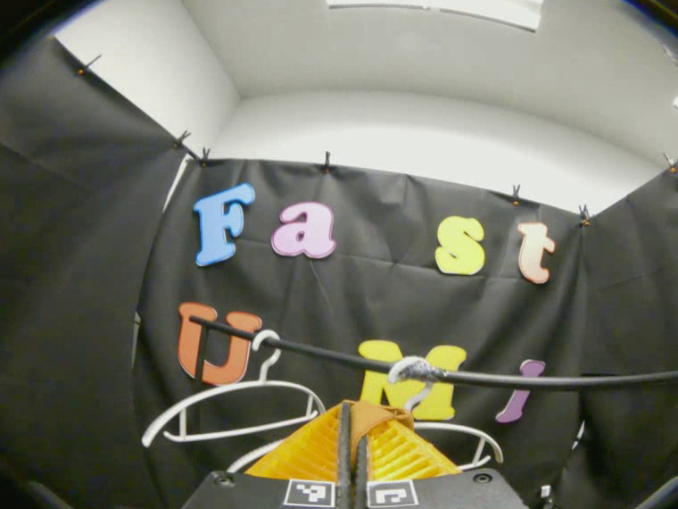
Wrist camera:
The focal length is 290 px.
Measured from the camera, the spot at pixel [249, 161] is 1.038 meters away.
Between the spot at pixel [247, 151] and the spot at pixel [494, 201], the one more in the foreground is the spot at pixel [494, 201].
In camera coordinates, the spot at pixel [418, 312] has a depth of 0.807 meters.
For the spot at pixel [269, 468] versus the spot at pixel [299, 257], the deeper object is the spot at pixel [299, 257].
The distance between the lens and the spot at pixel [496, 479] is 0.048 meters.
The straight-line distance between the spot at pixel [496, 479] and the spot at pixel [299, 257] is 0.862 meters.
